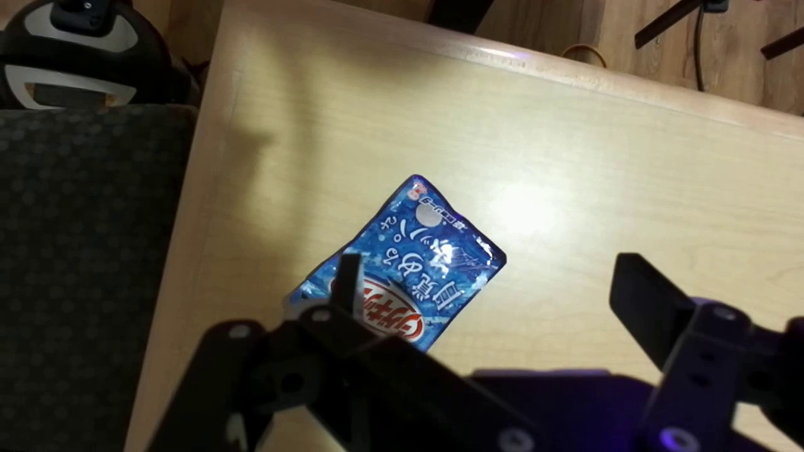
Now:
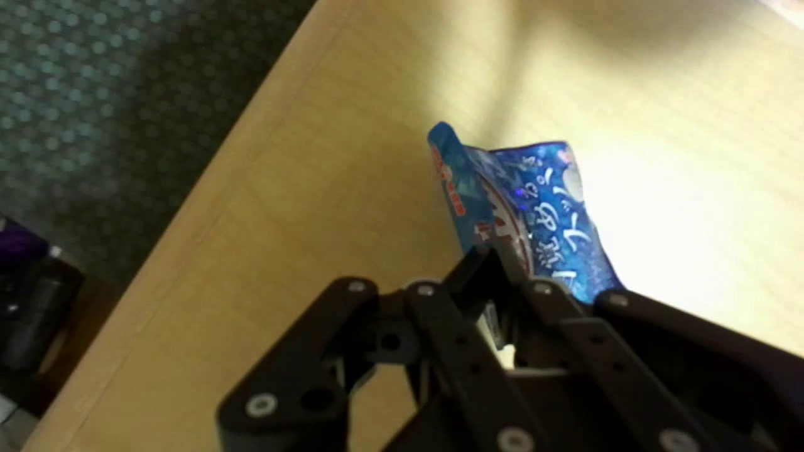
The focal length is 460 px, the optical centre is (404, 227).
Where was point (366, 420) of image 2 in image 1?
on the gripper
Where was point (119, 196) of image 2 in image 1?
[58, 379]
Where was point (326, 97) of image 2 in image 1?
[220, 279]
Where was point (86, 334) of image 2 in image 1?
out of view
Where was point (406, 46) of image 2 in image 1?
[269, 212]
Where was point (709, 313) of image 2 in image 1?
[576, 319]
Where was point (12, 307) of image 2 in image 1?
out of view
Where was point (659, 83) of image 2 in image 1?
[473, 163]
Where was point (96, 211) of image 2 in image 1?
[41, 401]
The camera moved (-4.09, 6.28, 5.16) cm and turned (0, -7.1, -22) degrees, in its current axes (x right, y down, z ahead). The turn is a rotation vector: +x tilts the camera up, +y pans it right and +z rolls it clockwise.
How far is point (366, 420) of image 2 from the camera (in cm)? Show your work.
Match in image 1: it moves with the camera, so can't triangulate
Estimated depth ≈ 10.3 cm
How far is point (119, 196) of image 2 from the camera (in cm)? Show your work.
Match in image 1: (58, 379)
Lens distortion: small
With the camera's turn undone = (58, 379) rotated by (0, 7.1, 22) degrees = (111, 248)
Disparity in y = 248 - 196 = 52 px
Pixels from centre = 248 - 227 = 21 px
Depth = (focal length · move down - pixels from centre · move ahead) / disparity = (460 · 6.28 - 21 · 5.16) / 52 = (2888.8 - 108.36) / 52 = 2780.44 / 52 = 53.5 cm
